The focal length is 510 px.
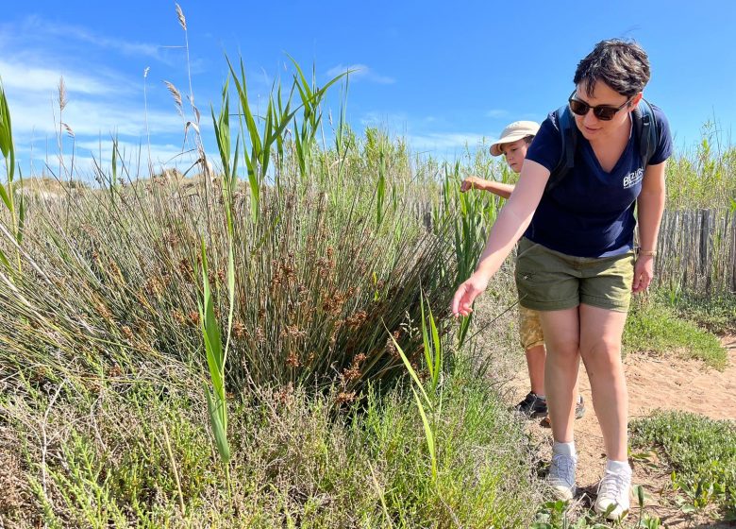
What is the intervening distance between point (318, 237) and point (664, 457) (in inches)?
87.4

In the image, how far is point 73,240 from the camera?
9.04 ft

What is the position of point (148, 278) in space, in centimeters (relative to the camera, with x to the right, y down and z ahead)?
(-98, 6, 230)

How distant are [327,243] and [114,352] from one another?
102 cm

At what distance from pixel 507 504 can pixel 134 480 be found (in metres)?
1.20

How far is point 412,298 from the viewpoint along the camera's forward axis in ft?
8.18

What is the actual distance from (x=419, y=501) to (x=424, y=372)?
0.82m

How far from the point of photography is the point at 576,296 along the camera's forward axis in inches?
85.8

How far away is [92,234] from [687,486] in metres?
3.14

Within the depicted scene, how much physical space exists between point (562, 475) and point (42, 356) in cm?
218

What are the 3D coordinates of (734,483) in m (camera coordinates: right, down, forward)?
(1.68, 1.00, 2.35)

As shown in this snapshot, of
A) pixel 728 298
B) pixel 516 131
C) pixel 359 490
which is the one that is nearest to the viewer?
pixel 359 490

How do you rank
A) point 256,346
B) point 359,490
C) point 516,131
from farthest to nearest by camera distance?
1. point 516,131
2. point 256,346
3. point 359,490

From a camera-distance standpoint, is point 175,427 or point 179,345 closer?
point 175,427

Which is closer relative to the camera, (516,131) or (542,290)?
(542,290)

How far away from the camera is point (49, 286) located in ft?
7.54

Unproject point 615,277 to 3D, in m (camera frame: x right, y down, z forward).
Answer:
(1.04, 0.05, 2.15)

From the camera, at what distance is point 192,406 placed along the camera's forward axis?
1.89 m

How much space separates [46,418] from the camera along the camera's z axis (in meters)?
1.55

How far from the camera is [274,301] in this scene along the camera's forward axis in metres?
2.13

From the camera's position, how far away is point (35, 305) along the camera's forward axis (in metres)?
2.20

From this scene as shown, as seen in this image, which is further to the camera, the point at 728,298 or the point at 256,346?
the point at 728,298

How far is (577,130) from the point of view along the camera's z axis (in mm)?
2012
